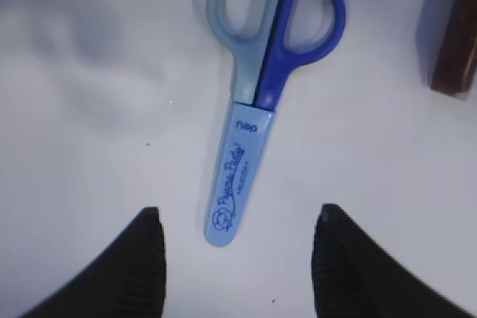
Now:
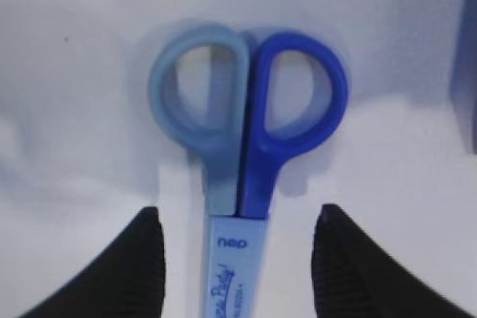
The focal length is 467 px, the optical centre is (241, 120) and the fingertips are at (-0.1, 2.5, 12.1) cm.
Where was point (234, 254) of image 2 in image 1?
[246, 136]
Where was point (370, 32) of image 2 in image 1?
out of view
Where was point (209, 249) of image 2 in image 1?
[228, 129]
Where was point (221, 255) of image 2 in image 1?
[237, 135]
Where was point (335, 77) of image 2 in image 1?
[338, 10]
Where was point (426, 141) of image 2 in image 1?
[395, 72]
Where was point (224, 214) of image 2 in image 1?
[244, 102]
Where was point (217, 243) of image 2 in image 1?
[235, 125]
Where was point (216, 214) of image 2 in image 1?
[238, 101]
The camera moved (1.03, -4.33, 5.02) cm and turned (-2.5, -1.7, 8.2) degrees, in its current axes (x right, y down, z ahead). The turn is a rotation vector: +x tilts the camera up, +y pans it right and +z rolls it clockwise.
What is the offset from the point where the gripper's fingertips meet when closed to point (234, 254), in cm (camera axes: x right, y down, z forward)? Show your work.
In image 1: (246, 136)
Lens distortion: small
With the camera's turn undone = (246, 136) rotated by (2.5, 1.7, -8.2) degrees = (261, 114)
Shift in y = 114 - 254 = -140 px
Pixels from centre = 114 - 120 = -6 px
Depth = (focal length * move down - pixels from centre * move ahead) / shift = (467 * (-4.33) - (-6) * 5.02) / (-140) = (-2022.11 - (-30.12)) / (-140) = -1991.99 / (-140) = 14.2 cm
Right of the camera = (x - centre x) * depth / focal length = (234 - 241) * 14.2 / 467 = -0.2 cm
Down from the camera = (y - centre y) * depth / focal length = (254 - 120) * 14.2 / 467 = 4.1 cm
From the fingertips = (right, down, depth) - fingertips = (-0.2, 4.1, 14.2) - (-0.1, 2.5, 12.1) = (-0.1, 1.6, 2.1) cm
Between the fingers? no
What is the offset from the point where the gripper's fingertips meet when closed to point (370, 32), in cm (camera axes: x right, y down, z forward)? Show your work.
In image 1: out of view, so can't triangulate
Depth ≈ 12.3 cm
Right of the camera = (x - centre x) * depth / focal length = (370 - 241) * 12.3 / 467 = 3.4 cm
Down from the camera = (y - centre y) * depth / focal length = (32 - 120) * 12.3 / 467 = -2.3 cm
From the fingertips = (right, down, depth) - fingertips = (3.4, -2.3, 12.3) - (-0.1, 2.5, 12.1) = (3.5, -4.8, 0.2) cm
Between the fingers? no
